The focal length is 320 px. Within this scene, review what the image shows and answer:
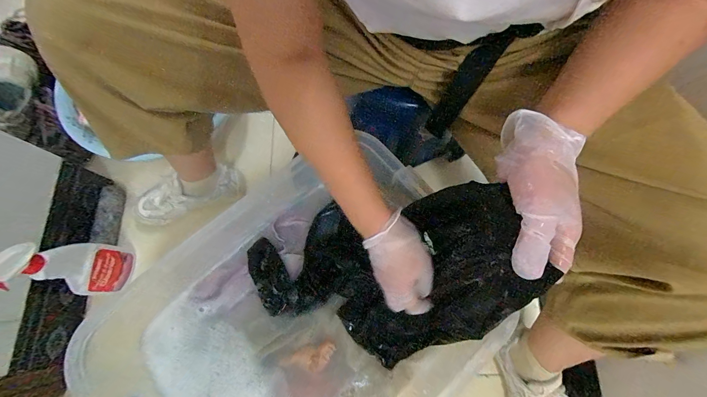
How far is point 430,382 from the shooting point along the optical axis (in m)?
0.438

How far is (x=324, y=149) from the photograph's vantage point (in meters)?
0.328

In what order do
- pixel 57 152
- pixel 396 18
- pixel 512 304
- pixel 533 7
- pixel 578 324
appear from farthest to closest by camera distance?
1. pixel 57 152
2. pixel 578 324
3. pixel 396 18
4. pixel 512 304
5. pixel 533 7

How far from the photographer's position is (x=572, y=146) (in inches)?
9.68

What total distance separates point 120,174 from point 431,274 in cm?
73.3

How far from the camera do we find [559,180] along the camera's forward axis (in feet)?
0.765

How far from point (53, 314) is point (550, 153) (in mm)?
823

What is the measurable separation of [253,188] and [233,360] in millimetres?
403

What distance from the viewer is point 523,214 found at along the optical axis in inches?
9.42

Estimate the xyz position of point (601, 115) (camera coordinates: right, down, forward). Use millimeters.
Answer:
(208, -70, 265)

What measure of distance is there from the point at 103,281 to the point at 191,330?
0.968 ft

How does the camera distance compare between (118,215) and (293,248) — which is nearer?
(293,248)

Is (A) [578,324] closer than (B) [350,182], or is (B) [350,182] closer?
(B) [350,182]

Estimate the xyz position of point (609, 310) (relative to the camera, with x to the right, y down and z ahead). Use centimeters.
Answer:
(32.1, 14.0, 39.6)

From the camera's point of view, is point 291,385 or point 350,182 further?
point 291,385

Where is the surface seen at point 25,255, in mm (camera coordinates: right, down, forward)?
(-485, 85, 467)

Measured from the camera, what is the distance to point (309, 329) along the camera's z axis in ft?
1.541

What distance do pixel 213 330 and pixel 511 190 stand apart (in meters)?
0.442

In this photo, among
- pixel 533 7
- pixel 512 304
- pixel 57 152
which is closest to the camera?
pixel 533 7

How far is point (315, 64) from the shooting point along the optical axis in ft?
0.983

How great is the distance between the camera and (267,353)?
45.9cm

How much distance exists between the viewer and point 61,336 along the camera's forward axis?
1.946ft

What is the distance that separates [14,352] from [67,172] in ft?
1.075
